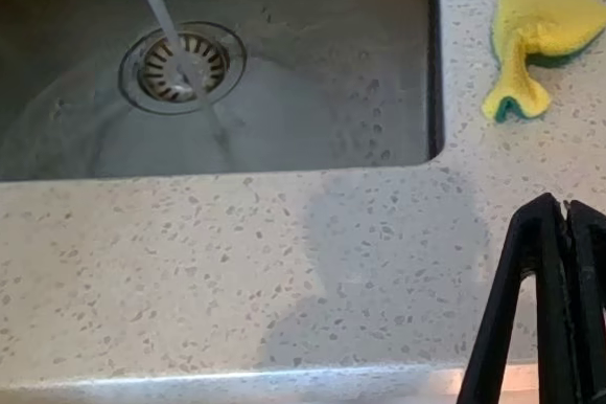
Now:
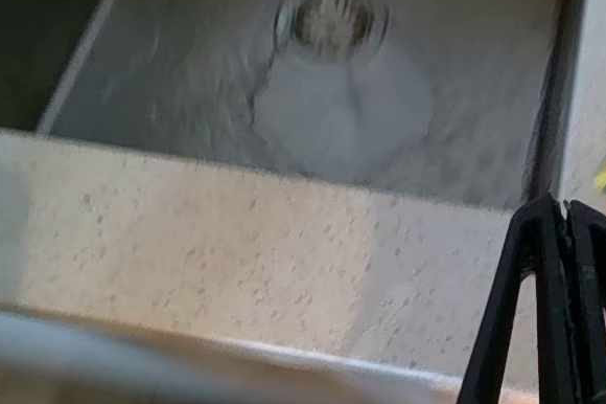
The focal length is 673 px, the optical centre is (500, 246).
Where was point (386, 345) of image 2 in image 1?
[262, 349]
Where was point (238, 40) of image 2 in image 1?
[80, 101]
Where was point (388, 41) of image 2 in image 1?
[250, 72]
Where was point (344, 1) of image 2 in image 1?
[194, 48]
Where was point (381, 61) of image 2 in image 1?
[246, 92]
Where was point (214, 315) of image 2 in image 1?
[33, 362]
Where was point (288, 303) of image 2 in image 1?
[129, 326]
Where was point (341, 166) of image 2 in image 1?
hidden
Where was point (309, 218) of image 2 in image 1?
[146, 222]
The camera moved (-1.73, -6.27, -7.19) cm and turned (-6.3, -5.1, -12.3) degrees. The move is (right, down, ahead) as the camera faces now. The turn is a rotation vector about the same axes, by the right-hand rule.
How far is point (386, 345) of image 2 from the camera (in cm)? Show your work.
In image 1: (262, 349)
Lens distortion: small
Without the rotation = (262, 349) rotated by (6.3, 5.1, 12.3) degrees = (320, 228)
Parallax in y = 228 - 345 = -117 px
Pixels from centre = 228 - 246 = -18 px
Depth = (focal length · move down - pixels from centre · move ahead) / parallax = (673 · (-6.27) - (-18) · (-7.19)) / (-117) = (-4219.71 - 129.42) / (-117) = -4349.13 / (-117) = 37.2 cm
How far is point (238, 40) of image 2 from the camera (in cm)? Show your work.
In image 1: (80, 101)
Lens distortion: small
Without the rotation = (80, 101) rotated by (6.3, 5.1, 12.3) degrees = (192, -49)
Parallax in y = -49 - 40 = -89 px
Pixels from centre = -49 - 246 = -295 px
Depth = (focal length · move down - pixels from centre · move ahead) / parallax = (673 · (-6.27) - (-295) · (-7.19)) / (-89) = (-4219.71 - 2121.05) / (-89) = -6340.76 / (-89) = 71.2 cm
